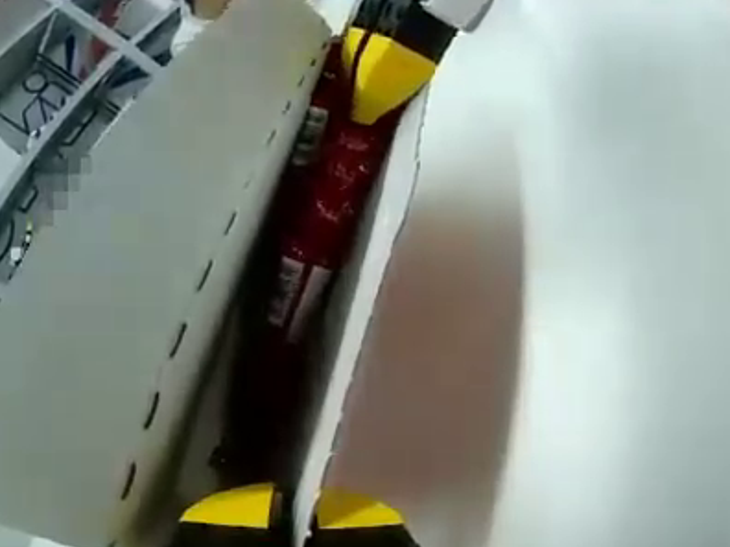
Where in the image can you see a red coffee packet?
[312,220]

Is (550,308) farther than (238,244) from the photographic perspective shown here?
Yes

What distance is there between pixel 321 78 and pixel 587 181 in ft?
0.475

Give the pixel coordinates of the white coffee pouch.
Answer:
(124, 321)

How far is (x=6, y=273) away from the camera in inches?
57.32

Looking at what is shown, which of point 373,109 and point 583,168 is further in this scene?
point 583,168

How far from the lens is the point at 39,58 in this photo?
5.198ft

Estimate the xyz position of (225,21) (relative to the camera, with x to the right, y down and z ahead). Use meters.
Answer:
(-0.048, -0.098, 0.118)

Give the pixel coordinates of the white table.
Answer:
(688, 376)

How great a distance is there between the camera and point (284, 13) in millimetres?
146

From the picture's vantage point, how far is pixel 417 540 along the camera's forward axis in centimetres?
13.7

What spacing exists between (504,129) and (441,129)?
0.055 m

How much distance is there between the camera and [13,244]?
1506 mm

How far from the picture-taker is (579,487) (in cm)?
11.4

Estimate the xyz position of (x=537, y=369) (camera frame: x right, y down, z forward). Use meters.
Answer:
(0.075, 0.039, 0.152)

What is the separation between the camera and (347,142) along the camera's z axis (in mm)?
162

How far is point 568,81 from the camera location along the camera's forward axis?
0.731 feet

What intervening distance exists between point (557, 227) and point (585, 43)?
18.5 centimetres

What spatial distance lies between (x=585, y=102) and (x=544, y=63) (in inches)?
2.54

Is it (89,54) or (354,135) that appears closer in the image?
(354,135)
